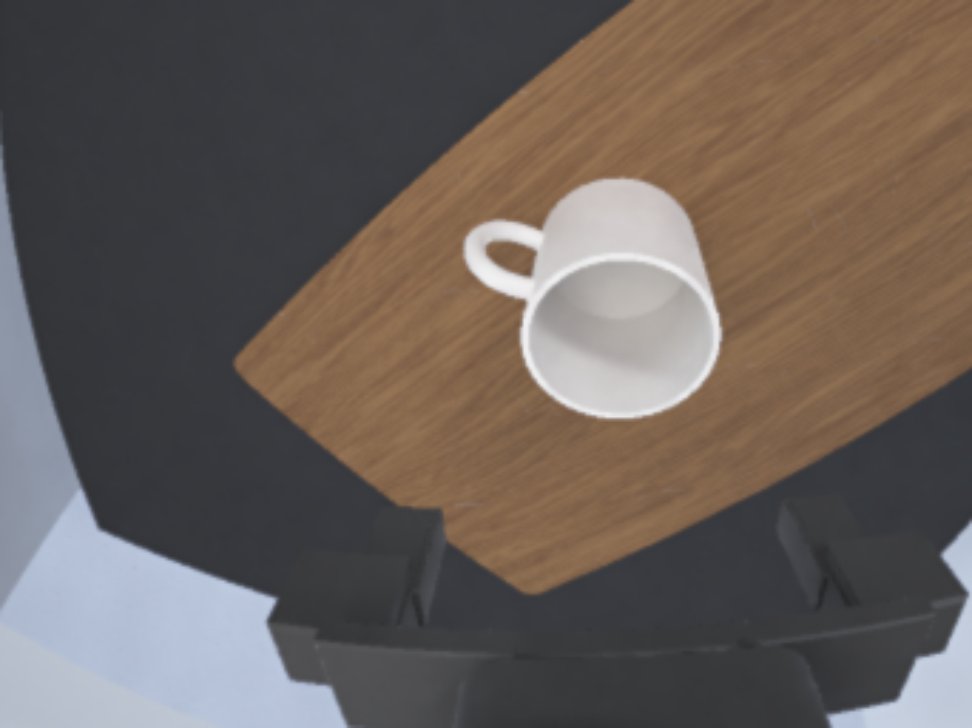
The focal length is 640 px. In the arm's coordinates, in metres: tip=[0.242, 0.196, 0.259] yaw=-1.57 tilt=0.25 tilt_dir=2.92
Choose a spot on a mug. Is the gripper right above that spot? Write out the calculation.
Mug: pixel (615, 308)
Going straight down, the gripper lands at: (609, 168)
Offset right in the image ≈ 0.005 m
Offset up in the image ≈ -0.086 m
Image right, in the arm's axes = (cos(yaw), sin(yaw)) = (cos(-1.57), sin(-1.57)) = (0.001, -1.000)
Image up, in the arm's axes = (-sin(yaw), cos(yaw)) = (1.000, 0.001)
Move = offset right * image right + offset up * image up = 0.005 * (0.001, -1.000) + (-0.086) * (1.000, 0.001) = (-0.086, -0.005) m
Goal = tip + move = (0.242, 0.196) + (-0.086, -0.005) = (0.156, 0.191) m
Distance to move = sqrt((-0.086)^2 + (-0.005)^2) = 0.086 m
Lined up (within 0.02 m)? 0.086 >= 0.02, so no
